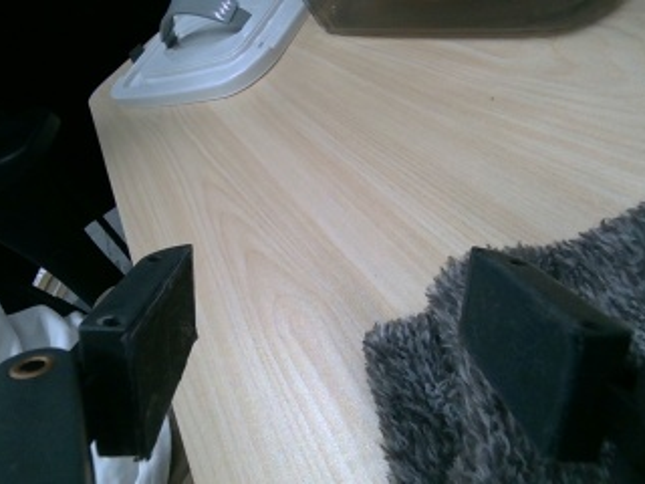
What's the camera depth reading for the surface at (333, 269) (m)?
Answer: 0.197 m
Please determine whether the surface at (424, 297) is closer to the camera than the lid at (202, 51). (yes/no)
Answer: yes
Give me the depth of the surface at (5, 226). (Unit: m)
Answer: 0.435 m
